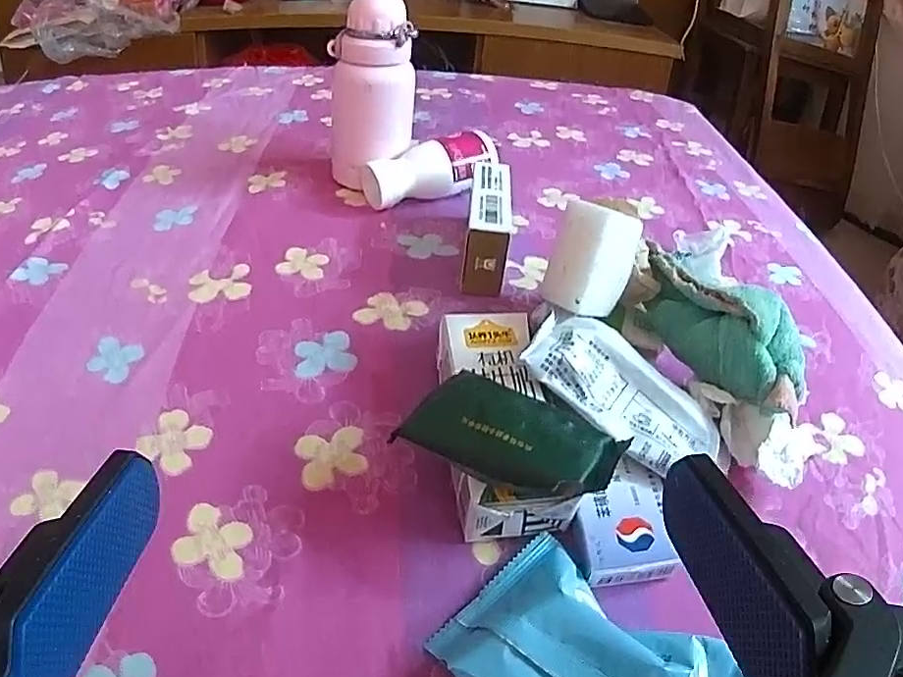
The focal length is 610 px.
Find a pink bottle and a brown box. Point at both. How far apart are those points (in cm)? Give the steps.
Pink bottle: pixel (372, 78), depth ≈ 44.4 cm
Brown box: pixel (487, 245), depth ≈ 37.3 cm
Offset across the image ≈ 15.7 cm
Depth offset = 44.4 − 37.3 = 7.1 cm
Distance = √(offset across the image² + depth offset²) = √(15.7² + 7.1²) = 17.2 cm
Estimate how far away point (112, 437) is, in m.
0.282
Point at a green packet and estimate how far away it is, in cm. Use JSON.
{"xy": [519, 444], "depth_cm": 22.0}
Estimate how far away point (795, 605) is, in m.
0.062
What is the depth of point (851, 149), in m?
1.289
